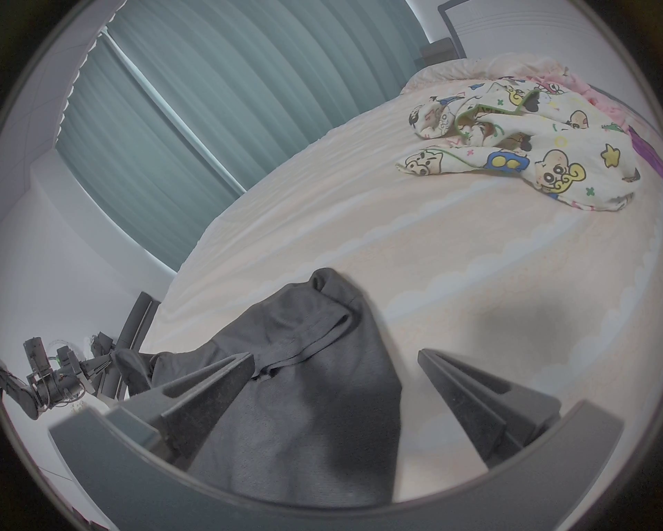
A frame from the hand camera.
z offset pixel (488, 192) from pixel (436, 383) = 5.2 centimeters.
larger camera distance pixel (359, 269) or pixel (253, 246) = Pixel (253, 246).
pixel (182, 343) vs pixel (320, 410) farther = Pixel (182, 343).
